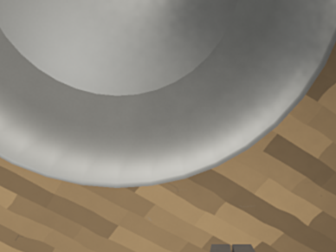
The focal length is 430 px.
1. What's the camera's distance to the plate at [119, 64] in meters? Number only.
0.219
2. What's the camera's distance to the point at [156, 6] in meters? Number only.
0.205
3. What's the camera's distance to the point at [204, 204] in meters? Number only.
0.262
4. What's the camera's distance to the point at [331, 98] in meters? Number only.
0.228
5. What's the camera's distance to the point at [314, 20] in meters? Number only.
0.192
